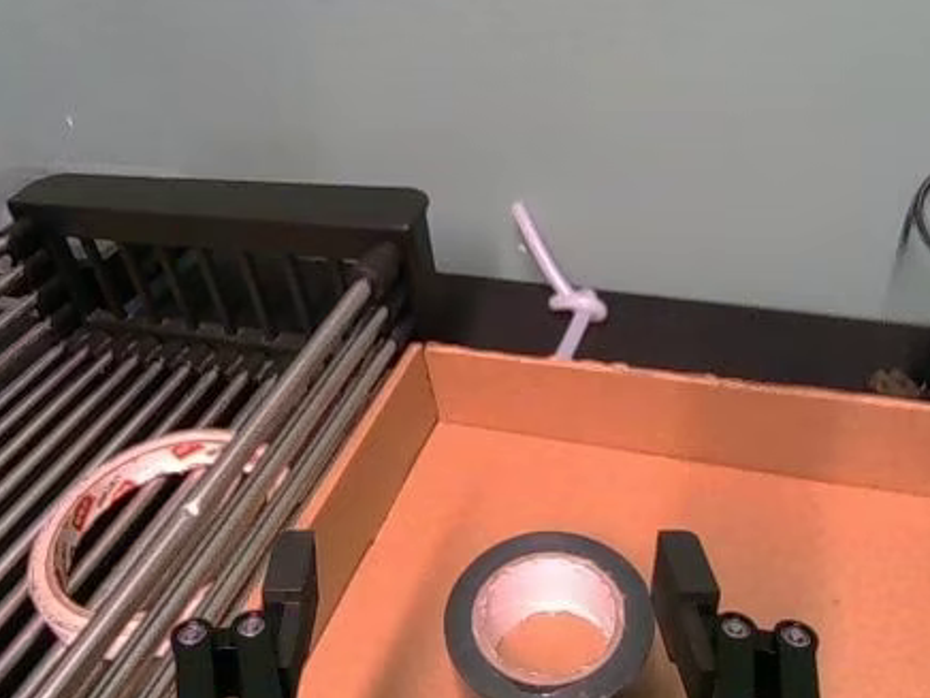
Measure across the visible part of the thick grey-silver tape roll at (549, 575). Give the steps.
Physical span ≈ 5.8 cm
Opposite edges: (449, 602), (649, 647)
Span in pixels = √((649 - 449)² + (647 - 602)²) = 205 px
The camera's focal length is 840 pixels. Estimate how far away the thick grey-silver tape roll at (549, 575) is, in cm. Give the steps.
Distance = focal length · physical span / span in pixels = 840 · 5.8 / 205 = 23.8 cm
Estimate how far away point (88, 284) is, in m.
0.424
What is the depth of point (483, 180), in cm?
41.5
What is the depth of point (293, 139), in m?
0.449
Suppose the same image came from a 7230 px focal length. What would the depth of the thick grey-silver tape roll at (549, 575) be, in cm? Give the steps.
Distance = focal length · physical span / span in pixels = 7230 · 5.8 / 205 = 204.6 cm
